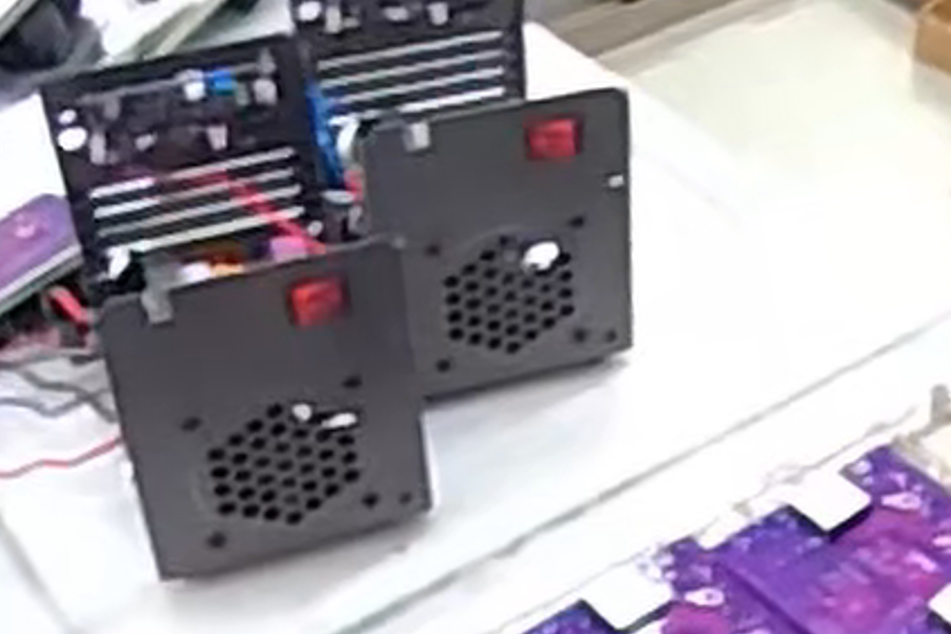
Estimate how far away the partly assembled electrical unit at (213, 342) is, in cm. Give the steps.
Opposite edges: (174, 55), (307, 556)
Physical size: about 28.7 cm
Size in pixels = sqrt((307 - 174)^2 + (556 - 55)^2) = 518 px
Focal length: about 1800 px
Depth = focal length * physical size / size in pixels = 1800 * 28.7 / 518 = 99.7 cm
